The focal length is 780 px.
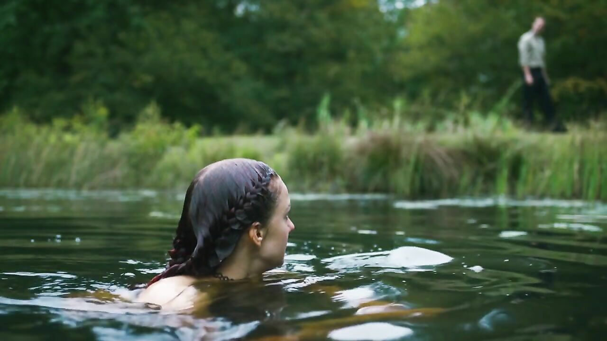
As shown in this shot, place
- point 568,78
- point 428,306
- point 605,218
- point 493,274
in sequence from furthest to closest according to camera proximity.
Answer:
point 568,78
point 605,218
point 493,274
point 428,306

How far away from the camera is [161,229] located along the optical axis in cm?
618

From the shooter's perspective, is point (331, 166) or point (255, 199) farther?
point (331, 166)

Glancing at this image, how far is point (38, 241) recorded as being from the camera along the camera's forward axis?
5316mm

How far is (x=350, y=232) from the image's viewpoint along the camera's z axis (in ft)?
19.7

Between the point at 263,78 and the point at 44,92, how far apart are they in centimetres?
1189

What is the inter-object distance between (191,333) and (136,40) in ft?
94.7

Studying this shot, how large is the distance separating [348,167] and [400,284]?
7691 millimetres

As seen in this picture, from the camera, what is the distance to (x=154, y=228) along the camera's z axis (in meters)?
6.28

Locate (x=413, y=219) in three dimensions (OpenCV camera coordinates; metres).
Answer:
(0.98, 0.44, 6.98)

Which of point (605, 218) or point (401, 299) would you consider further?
point (605, 218)

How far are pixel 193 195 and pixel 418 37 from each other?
26.5 meters

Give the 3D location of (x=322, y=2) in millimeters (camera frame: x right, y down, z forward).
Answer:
(904, -7937, 36750)

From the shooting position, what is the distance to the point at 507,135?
10750 millimetres

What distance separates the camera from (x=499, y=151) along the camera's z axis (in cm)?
1058

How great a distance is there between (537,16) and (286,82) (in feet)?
49.1

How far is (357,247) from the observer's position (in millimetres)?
5062

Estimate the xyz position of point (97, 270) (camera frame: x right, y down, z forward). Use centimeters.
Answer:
(-109, 53, 414)

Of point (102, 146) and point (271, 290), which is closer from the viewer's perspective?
point (271, 290)

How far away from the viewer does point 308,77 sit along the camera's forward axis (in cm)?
3681

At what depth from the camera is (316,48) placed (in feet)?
119

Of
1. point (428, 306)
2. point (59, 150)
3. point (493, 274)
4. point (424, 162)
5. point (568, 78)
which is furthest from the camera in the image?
point (568, 78)

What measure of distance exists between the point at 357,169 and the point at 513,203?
283 centimetres
